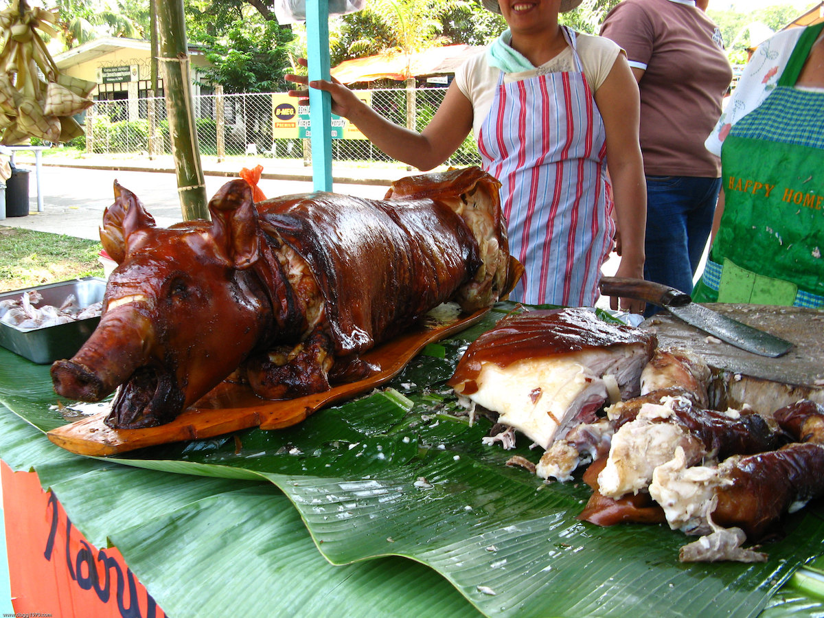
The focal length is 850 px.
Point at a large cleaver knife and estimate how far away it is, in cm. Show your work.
Location: (696, 314)
Endpoints: (602, 277), (787, 351)
Size in pixels = √((787 − 602)² + (351 − 277)²) = 199 px
True size ≈ 36.5 cm
Depth = focal length × true size ÷ size in pixels = 850 × 36.5 ÷ 199 = 155.9 cm
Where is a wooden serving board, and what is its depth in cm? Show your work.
Location: (248, 404)
Endpoints: (57, 444), (485, 312)
Size in pixels = √((485 − 57)² + (444 − 312)²) = 448 px
True size ≈ 73.1 cm
Depth = focal length × true size ÷ size in pixels = 850 × 73.1 ÷ 448 = 138.7 cm
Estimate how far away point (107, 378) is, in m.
1.210
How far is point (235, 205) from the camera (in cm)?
135.7
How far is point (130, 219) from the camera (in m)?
1.363
